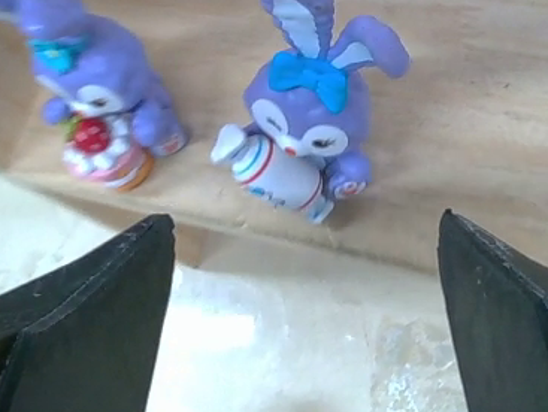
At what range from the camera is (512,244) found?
0.18 m

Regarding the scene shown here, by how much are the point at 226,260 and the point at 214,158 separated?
0.859 ft

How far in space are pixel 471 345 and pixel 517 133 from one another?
0.10 m

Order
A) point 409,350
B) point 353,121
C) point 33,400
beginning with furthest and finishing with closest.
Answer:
point 409,350, point 353,121, point 33,400

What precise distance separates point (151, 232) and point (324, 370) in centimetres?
28.8

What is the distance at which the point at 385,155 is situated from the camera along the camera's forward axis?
20.1cm

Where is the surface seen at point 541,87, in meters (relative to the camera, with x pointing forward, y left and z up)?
(0.195, -0.093, 0.041)

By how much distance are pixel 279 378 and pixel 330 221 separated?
22.9 centimetres

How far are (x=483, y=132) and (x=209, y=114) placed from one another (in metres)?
0.10

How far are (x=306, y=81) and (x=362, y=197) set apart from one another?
0.06 m

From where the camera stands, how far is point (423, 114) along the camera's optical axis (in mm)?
203

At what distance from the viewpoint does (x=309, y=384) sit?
39.4cm

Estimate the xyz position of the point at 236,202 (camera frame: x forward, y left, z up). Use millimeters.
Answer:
(208, 13, 2)

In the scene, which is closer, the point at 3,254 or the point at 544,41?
the point at 544,41

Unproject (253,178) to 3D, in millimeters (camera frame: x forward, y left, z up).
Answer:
(173, 6, 8)

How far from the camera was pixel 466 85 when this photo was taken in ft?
0.66

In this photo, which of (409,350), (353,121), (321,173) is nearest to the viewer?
(353,121)

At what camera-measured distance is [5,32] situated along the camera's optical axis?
0.720ft

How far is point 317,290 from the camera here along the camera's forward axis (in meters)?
0.41

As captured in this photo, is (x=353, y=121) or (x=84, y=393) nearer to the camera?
(x=84, y=393)

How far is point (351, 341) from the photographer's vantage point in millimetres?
395

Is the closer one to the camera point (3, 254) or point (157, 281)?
point (157, 281)

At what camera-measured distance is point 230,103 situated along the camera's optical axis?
8.69 inches
